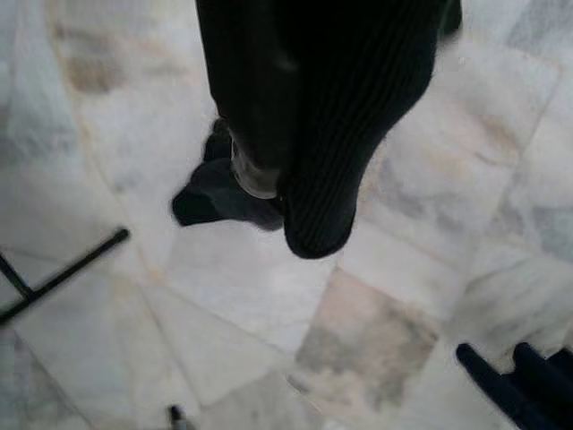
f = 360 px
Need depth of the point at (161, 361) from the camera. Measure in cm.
73.1 cm
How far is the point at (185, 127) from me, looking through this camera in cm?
60.5 cm
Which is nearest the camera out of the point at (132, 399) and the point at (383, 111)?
The point at (383, 111)
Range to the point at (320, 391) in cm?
79.5 cm
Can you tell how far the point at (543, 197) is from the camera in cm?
71.7 cm
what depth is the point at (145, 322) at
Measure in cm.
70.1 cm
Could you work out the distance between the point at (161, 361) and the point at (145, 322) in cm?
9.8 cm
